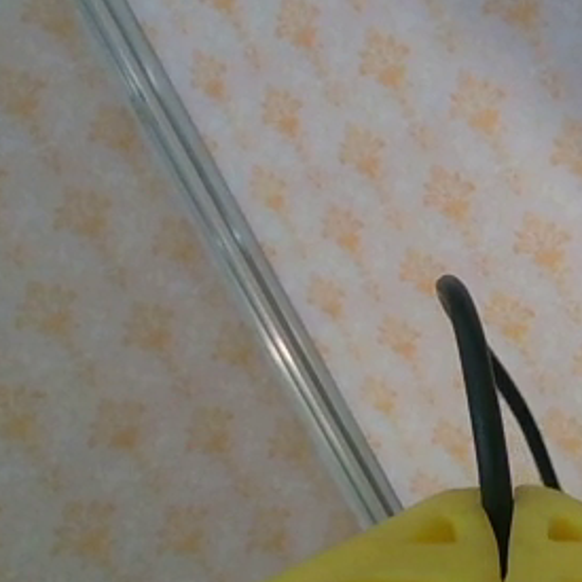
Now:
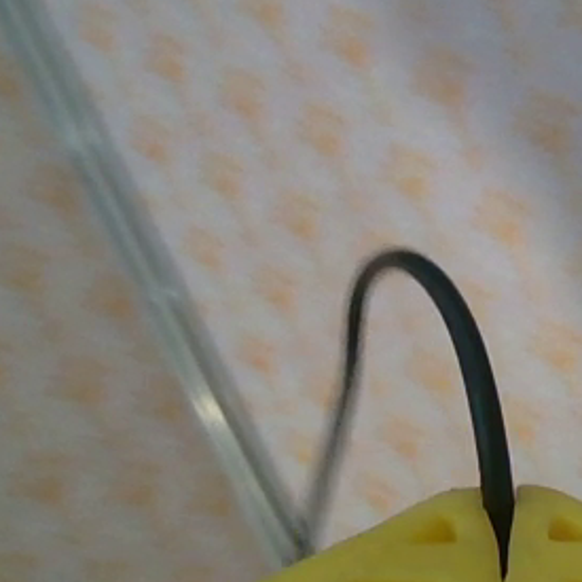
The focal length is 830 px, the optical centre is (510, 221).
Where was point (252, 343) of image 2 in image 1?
[323, 287]
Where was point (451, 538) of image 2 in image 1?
on the gripper
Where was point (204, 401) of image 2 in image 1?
[277, 346]
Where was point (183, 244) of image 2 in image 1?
[248, 185]
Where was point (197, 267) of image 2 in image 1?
[264, 209]
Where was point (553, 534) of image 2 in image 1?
on the gripper
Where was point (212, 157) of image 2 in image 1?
[273, 93]
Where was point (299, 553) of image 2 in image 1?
[378, 498]
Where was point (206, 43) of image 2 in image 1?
out of view
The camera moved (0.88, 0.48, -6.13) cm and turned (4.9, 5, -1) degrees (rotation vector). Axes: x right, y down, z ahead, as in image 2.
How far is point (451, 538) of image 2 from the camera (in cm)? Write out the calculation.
Match in image 1: it moves with the camera, so can't triangulate
Depth by eye ~ 8.1 cm
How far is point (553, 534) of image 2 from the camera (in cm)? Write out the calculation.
Match in image 1: it moves with the camera, so can't triangulate
Depth by eye ~ 8.1 cm
